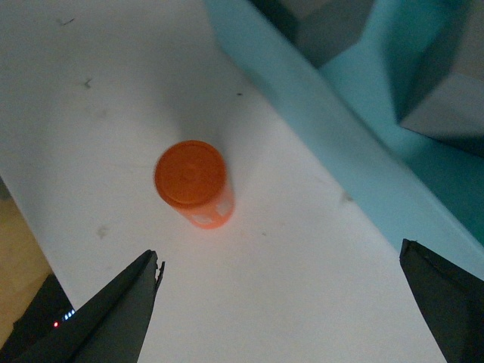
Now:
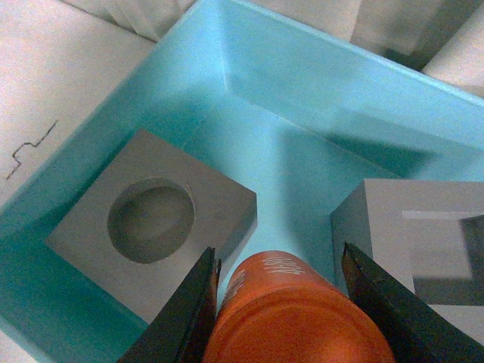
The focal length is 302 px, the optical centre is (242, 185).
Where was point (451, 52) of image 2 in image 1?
out of view
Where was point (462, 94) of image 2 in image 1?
out of view
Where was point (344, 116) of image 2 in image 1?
out of view
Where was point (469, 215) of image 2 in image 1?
out of view
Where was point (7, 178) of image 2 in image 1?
out of view
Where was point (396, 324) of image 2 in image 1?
on the gripper
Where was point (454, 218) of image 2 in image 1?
out of view
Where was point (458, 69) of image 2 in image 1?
out of view
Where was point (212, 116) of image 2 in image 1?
out of view
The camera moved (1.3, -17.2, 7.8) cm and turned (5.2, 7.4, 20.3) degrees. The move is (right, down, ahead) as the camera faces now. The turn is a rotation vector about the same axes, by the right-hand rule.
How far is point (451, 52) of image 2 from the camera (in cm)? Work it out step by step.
Match in image 1: out of view, so can't triangulate
Depth ≈ 17.1 cm
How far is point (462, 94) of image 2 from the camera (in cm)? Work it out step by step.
Match in image 1: out of view, so can't triangulate
Depth ≈ 17.3 cm
